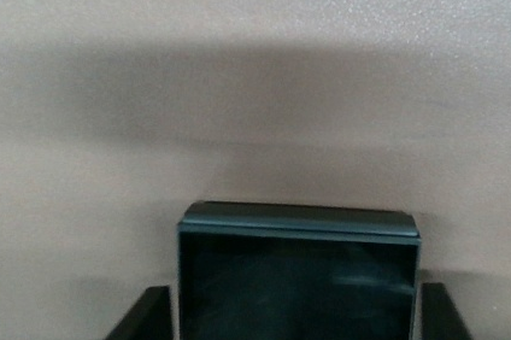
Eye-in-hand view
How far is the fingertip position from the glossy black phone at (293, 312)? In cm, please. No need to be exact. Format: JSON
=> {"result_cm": 3}
